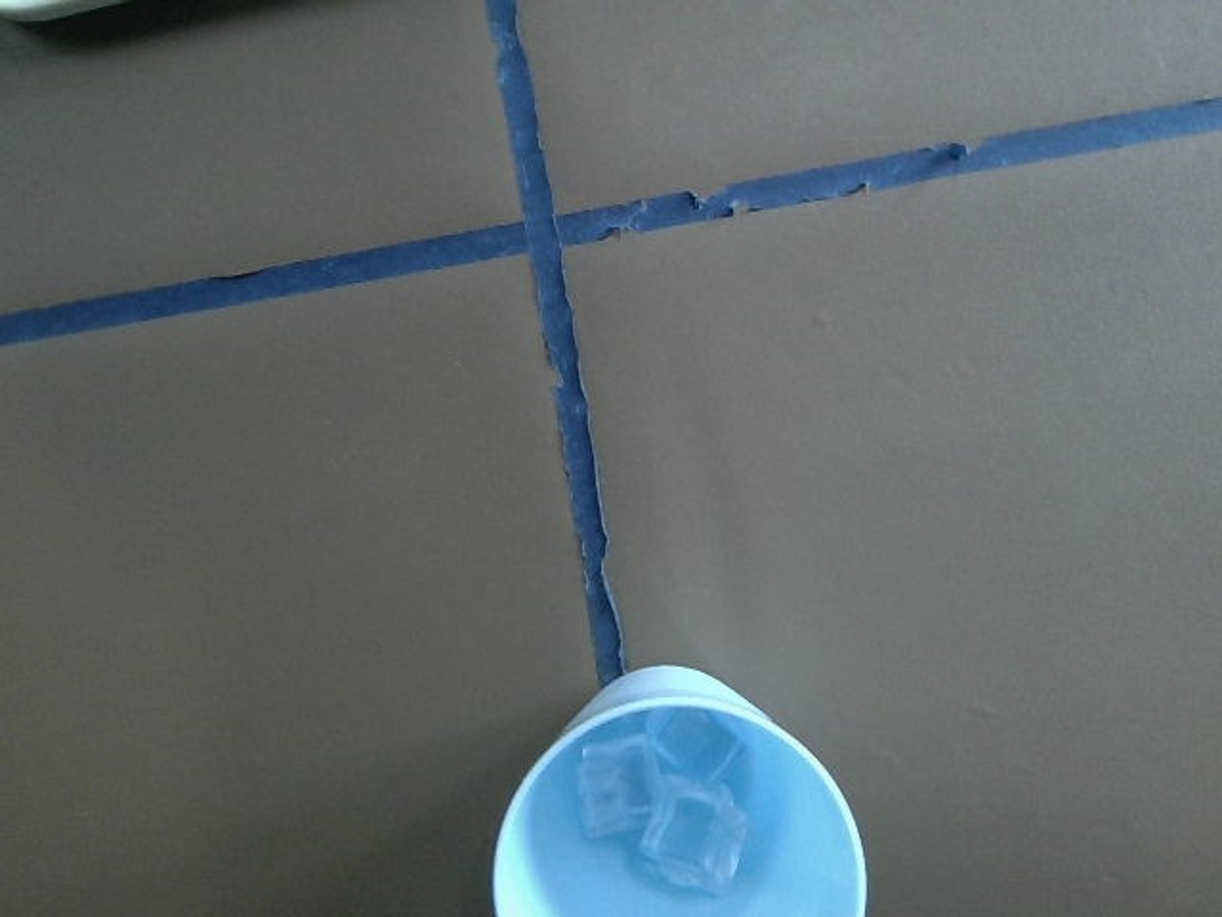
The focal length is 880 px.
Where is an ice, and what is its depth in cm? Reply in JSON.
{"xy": [694, 839], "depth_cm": 24.9}
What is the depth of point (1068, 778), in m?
0.261
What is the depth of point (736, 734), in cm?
25.4
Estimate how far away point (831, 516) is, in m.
0.266
